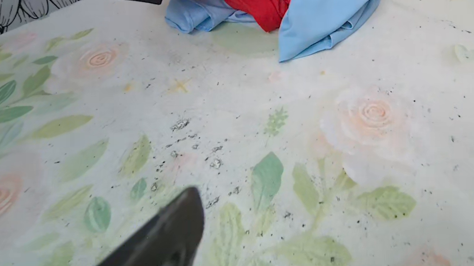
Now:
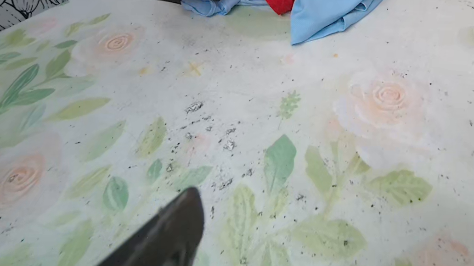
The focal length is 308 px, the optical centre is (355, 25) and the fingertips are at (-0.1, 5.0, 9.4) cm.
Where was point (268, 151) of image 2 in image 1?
[255, 169]
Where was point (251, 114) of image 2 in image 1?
[238, 132]
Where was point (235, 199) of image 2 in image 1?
[222, 218]
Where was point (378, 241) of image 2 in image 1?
[364, 257]
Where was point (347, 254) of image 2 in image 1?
out of view
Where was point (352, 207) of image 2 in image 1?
[338, 223]
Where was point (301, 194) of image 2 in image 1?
[288, 211]
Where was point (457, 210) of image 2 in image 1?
[440, 224]
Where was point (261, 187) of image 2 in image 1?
[247, 205]
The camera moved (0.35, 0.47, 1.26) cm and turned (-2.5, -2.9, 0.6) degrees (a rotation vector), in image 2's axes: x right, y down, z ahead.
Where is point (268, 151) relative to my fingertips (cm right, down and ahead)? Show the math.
Same point in image 1: (255, 169)
Lens distortion: small
Without the rotation = (255, 169) rotated by (2.5, 2.9, -0.6) degrees = (275, 152)
Parallax in x = 275 - 268 = 7 px, too small to triangulate
Estimated depth ≈ 30.1 cm
Right of the camera ≈ -8.5 cm
Down from the camera ≈ 11.5 cm
From the fingertips = (right, down, depth) - fingertips = (-8.5, 11.5, 30.1) - (-0.1, 5.0, 9.4) = (-8.4, 6.5, 20.7) cm
Between the fingers? no
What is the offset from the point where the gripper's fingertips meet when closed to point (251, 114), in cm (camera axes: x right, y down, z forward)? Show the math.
Same point in image 1: (238, 132)
Lens distortion: small
Without the rotation = (238, 132) rotated by (2.5, 2.9, -0.6) degrees = (258, 117)
Parallax in x = 258 - 251 = 7 px, too small to triangulate
Estimated depth ≈ 33.2 cm
Right of the camera ≈ -11.2 cm
Down from the camera ≈ 9.0 cm
From the fingertips = (right, down, depth) - fingertips = (-11.2, 9.0, 33.2) - (-0.1, 5.0, 9.4) = (-11.1, 4.0, 23.8) cm
Between the fingers? no
